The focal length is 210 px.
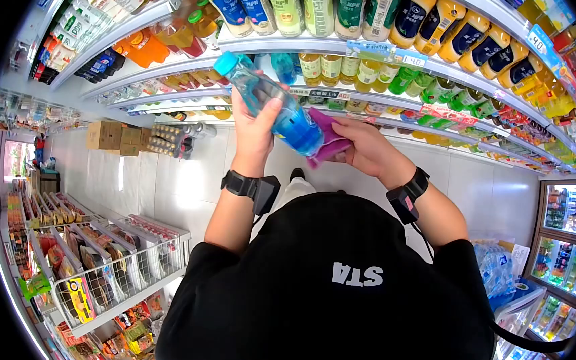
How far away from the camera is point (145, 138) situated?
1.32m

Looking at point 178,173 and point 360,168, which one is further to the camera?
point 178,173

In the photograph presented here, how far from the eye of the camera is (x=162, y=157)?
61.56 inches

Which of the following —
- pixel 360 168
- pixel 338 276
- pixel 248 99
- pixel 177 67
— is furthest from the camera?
pixel 177 67

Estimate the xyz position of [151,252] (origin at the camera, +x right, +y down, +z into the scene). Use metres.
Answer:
(-0.927, 0.490, 1.110)

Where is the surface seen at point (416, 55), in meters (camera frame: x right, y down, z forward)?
(0.289, -0.286, 0.340)

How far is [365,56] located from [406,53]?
99 millimetres

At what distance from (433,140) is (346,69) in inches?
35.87

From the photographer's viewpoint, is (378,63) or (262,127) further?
(378,63)

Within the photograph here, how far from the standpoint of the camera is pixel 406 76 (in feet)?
1.54

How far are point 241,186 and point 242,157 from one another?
0.161 ft

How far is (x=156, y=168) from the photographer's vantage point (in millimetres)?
1571

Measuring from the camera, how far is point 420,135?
1.05 meters

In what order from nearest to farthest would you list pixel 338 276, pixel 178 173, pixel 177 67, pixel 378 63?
pixel 338 276 → pixel 378 63 → pixel 177 67 → pixel 178 173

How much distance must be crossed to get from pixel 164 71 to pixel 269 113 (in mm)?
626

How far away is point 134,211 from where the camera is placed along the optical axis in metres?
1.58

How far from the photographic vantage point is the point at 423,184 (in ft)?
0.97

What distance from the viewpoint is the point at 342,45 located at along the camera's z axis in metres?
0.38

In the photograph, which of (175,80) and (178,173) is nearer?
(175,80)

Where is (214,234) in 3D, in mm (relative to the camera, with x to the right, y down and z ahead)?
(-138, 101, 359)

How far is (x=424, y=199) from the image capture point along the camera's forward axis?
0.967 feet

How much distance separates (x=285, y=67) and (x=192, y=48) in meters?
0.29

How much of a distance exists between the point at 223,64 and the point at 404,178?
1.046 ft
